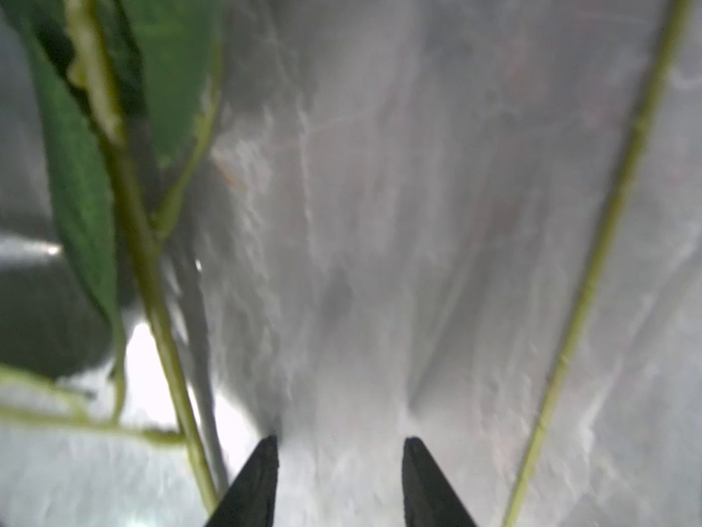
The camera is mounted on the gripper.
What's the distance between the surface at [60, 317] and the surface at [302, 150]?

6.6 cm

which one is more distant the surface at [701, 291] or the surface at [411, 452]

the surface at [701, 291]

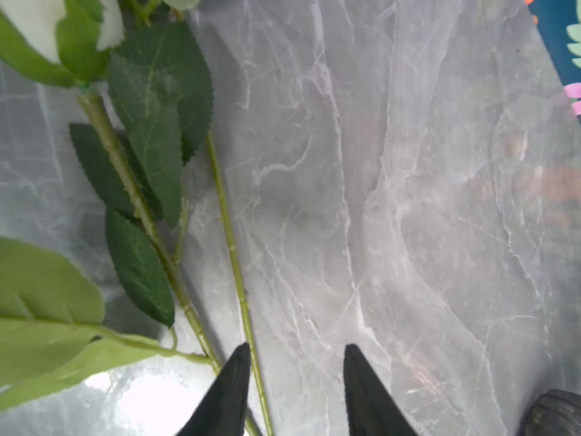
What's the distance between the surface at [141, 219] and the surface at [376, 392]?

10.5 cm

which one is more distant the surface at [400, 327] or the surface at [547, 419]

the surface at [547, 419]

